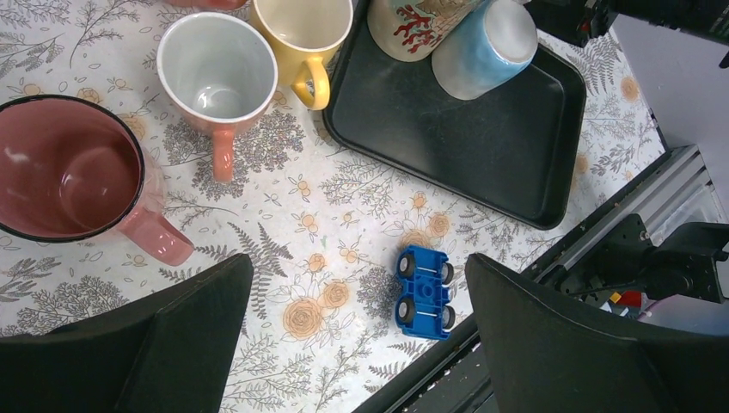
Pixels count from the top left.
> To reach the tall mug seen at (304, 26) starting at the light blue mug seen at (487, 51), which would be the wrong way to move in the image, left or right?
right
> If the tall mug seen at (304, 26) were shoved straight away from the light blue mug seen at (487, 51), which way would it slide in the camera's view, left or right?
left
